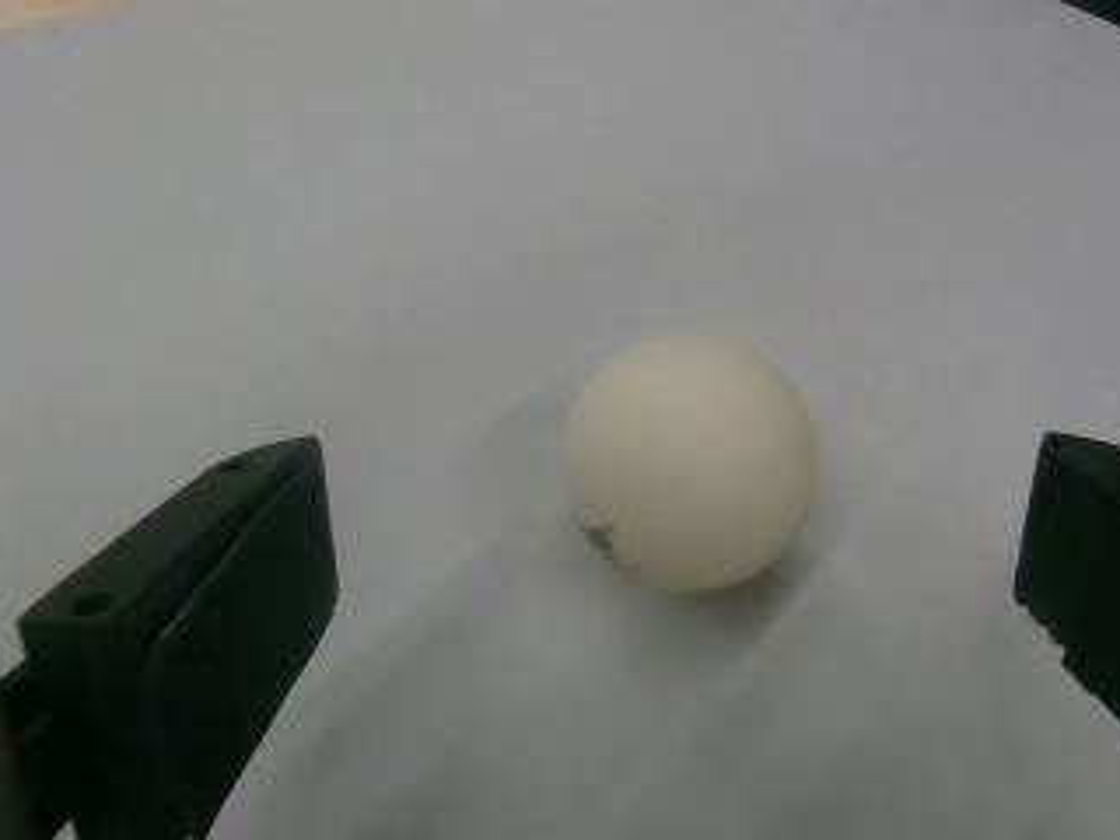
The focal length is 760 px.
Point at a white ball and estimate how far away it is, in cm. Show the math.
Position in the image: (687, 435)
Edges: (691, 334), (691, 589)
Size in pixels = 589 - 334 = 255 px
Physical size ≈ 3.8 cm
Distance from the camera = focal length * physical size / size in pixels = 760 * 3.8 / 255 = 11.3 cm
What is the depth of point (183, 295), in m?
0.158
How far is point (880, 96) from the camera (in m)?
0.236
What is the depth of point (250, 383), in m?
0.146
